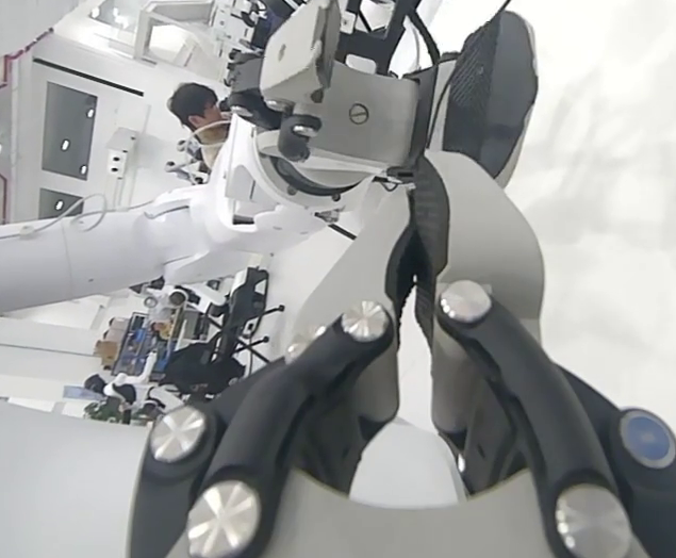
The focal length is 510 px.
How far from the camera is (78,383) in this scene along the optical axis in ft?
16.27

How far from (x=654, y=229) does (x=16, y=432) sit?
44.0cm

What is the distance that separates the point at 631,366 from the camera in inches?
7.99

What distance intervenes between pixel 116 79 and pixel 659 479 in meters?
6.40

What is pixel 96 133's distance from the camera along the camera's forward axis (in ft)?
18.74

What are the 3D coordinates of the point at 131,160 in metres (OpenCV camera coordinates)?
(-2.297, -1.447, 5.902)

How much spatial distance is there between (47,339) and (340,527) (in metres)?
5.60

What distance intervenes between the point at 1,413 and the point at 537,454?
44.9 centimetres

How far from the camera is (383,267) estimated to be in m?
0.10

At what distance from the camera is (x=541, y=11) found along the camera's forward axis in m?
0.32

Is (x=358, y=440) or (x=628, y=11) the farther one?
(x=628, y=11)

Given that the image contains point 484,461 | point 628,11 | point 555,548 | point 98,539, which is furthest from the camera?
point 98,539

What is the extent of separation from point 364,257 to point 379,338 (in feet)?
0.08

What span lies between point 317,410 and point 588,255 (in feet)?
0.69

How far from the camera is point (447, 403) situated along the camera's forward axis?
92 mm

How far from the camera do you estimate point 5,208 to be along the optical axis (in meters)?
5.96

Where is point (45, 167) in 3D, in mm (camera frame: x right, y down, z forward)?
(-3144, -1311, 5812)

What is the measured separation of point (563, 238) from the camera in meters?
0.26

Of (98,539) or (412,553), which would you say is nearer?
(412,553)

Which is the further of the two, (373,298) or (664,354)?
(664,354)

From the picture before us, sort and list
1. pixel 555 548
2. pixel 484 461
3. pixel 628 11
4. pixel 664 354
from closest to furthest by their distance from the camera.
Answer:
pixel 555 548 → pixel 484 461 → pixel 664 354 → pixel 628 11

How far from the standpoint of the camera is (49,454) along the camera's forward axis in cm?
40.2

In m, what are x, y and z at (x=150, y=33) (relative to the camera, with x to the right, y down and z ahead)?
(-2.012, -2.764, 5.353)
